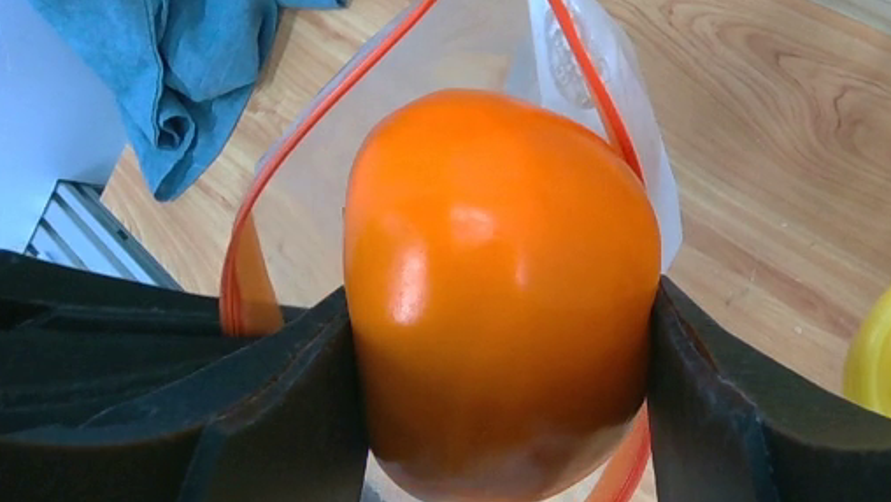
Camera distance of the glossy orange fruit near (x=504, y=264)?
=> roughly 4.2 inches
